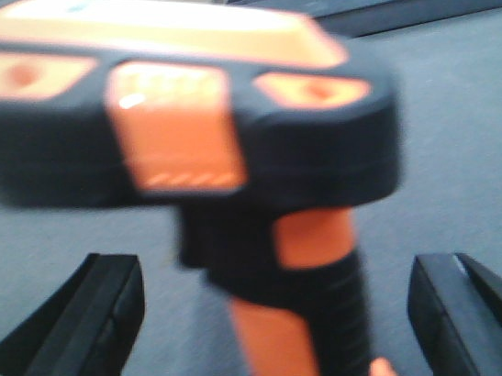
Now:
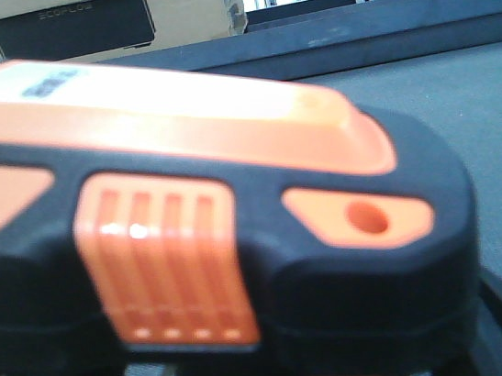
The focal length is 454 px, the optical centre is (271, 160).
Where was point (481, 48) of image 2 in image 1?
[450, 20]
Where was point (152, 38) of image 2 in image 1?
hidden
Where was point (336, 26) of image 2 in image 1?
[313, 0]
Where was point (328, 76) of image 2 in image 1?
hidden
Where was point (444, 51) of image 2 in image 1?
[416, 24]
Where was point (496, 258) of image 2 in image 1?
[456, 199]
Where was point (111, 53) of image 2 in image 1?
hidden
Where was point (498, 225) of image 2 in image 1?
[459, 172]
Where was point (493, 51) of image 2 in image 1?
[461, 23]
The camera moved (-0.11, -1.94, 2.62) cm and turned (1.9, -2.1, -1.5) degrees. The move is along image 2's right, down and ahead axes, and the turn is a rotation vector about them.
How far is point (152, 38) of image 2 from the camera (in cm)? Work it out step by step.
Match in image 1: hidden, so can't triangulate
Estimated depth ≈ 70.2 cm
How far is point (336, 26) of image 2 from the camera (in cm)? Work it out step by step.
Match in image 1: (313, 0)
Lens distortion: small
Without the rotation = (313, 0) rotated by (-1.9, 2.1, 1.5) degrees = (333, 17)
Disparity in y = 17 - 26 = -9 px, too small to triangulate
Estimated depth ≈ 63.7 cm
